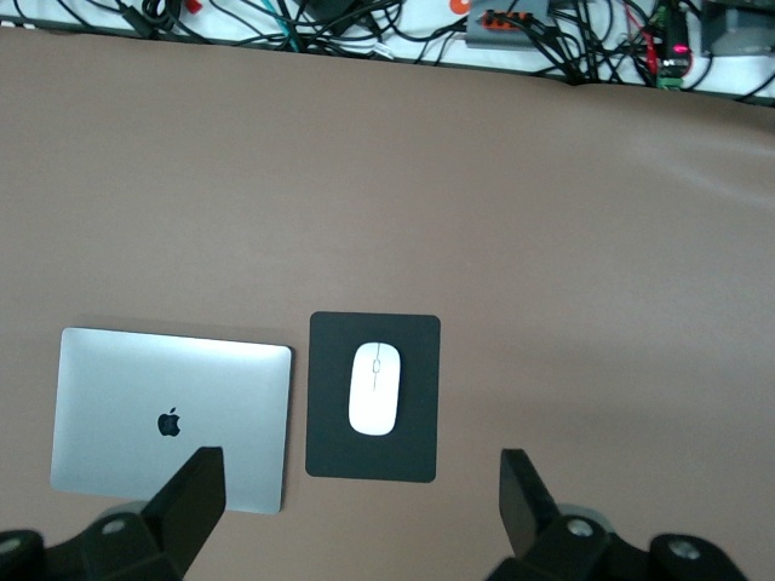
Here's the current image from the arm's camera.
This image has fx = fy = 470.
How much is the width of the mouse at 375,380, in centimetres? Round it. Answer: 6 centimetres
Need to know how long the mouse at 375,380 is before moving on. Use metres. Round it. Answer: 0.11 metres
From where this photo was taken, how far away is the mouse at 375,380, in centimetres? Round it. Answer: 57 centimetres
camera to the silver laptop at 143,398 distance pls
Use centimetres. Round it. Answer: 59 centimetres
